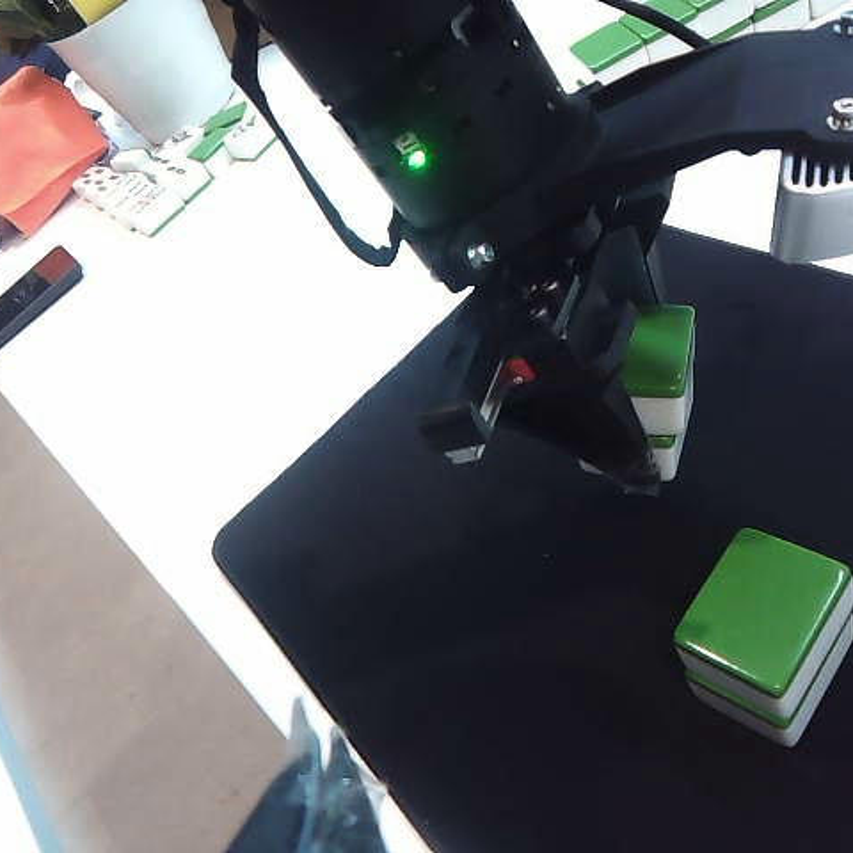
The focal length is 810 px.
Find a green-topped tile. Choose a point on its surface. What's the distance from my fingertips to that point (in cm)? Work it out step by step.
Where the fingertips would meet: at (320, 738), depth ≈ 9.6 cm
Green-topped tile: at (754, 621), depth ≈ 23.0 cm
Forward = object depth − fingertip depth = 23.0 − 9.6 = 13.4 cm
Right of the fingertips ≈ 11.1 cm
Down from the fingertips ≈ 1.9 cm
Distance = √(forward² + right² + down²) = √(13.4² + 11.1² + 1.9²) = 17.5 cm
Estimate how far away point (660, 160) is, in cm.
19.1
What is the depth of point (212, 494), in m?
0.46
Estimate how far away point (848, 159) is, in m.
0.17
